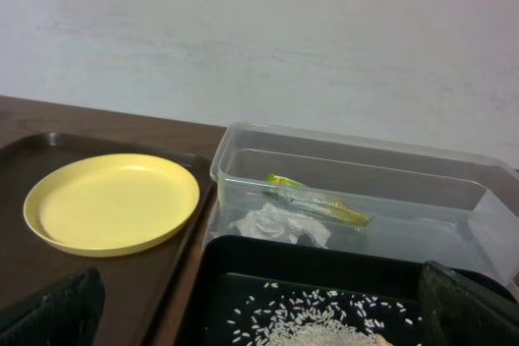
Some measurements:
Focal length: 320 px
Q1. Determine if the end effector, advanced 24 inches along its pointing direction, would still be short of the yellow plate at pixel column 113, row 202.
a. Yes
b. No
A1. b

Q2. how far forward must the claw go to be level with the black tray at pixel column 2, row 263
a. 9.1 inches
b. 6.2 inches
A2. b

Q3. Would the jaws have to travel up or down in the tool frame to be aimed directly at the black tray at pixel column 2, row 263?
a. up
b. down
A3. b

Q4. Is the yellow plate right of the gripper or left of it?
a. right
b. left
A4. b

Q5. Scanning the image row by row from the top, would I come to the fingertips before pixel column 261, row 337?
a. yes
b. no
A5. a

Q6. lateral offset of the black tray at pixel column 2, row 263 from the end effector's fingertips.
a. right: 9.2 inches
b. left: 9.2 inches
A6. b

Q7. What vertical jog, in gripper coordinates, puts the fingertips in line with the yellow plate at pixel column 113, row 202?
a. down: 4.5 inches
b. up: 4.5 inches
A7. a

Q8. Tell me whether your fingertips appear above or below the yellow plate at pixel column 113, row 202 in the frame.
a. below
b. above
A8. a

